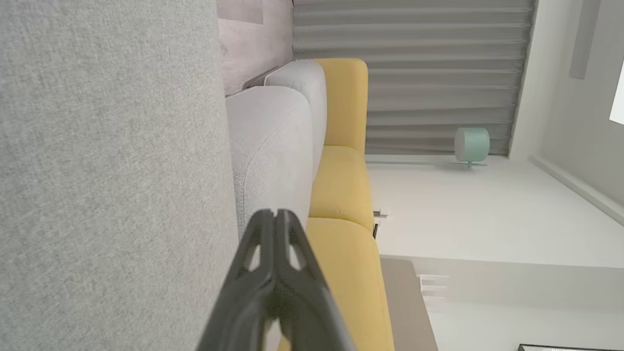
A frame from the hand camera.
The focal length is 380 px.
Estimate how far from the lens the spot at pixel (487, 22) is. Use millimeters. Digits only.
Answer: 3369
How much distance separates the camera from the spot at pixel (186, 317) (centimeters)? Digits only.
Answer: 25.8
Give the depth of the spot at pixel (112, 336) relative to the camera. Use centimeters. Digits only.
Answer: 17.5
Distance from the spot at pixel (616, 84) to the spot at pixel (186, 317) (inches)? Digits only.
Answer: 133.7
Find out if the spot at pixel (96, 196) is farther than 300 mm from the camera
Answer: No
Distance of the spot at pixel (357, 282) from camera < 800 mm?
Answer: No
